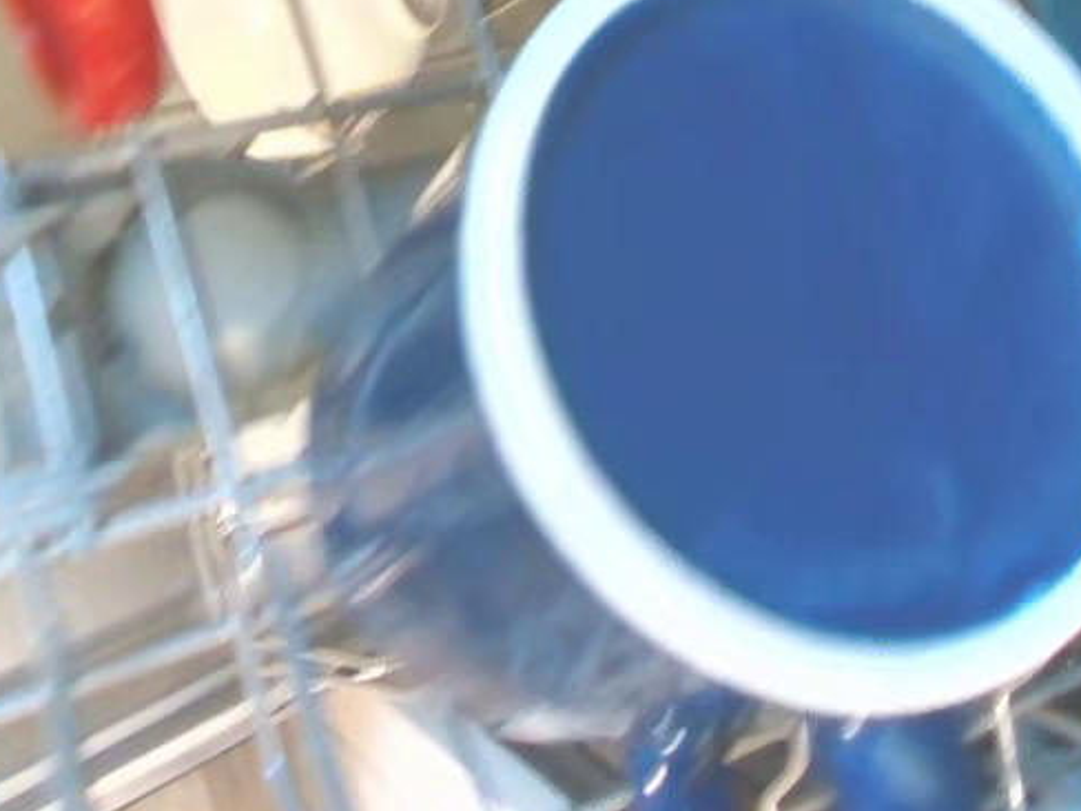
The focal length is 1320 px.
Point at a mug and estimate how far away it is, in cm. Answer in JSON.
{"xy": [825, 309], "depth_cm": 14.6}
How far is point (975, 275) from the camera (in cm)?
15.1
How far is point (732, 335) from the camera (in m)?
0.14
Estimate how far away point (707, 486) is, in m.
0.13
